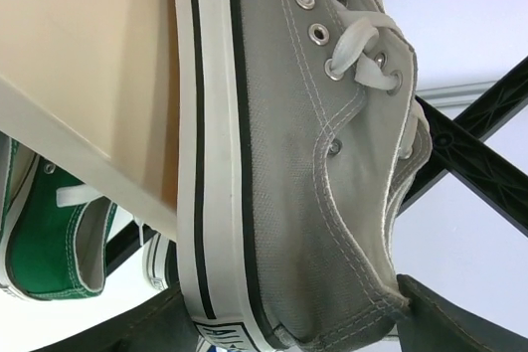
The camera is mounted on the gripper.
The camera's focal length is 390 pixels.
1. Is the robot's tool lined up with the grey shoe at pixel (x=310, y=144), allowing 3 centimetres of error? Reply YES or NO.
NO
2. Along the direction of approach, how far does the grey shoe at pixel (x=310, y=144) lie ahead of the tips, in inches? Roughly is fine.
1
